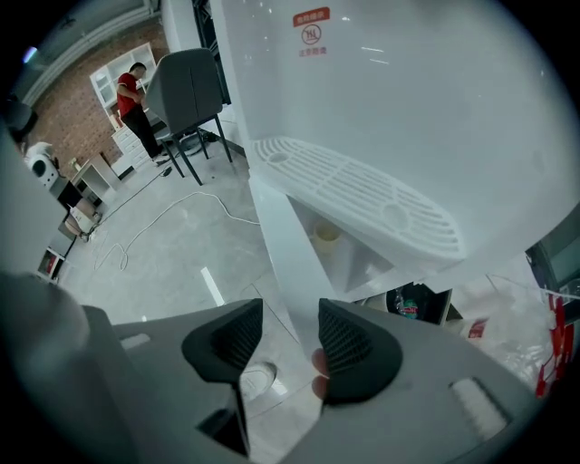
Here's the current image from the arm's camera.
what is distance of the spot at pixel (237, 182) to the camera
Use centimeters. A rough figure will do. 85 centimeters.
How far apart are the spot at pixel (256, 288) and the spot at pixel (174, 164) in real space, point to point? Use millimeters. 1189 millimeters.
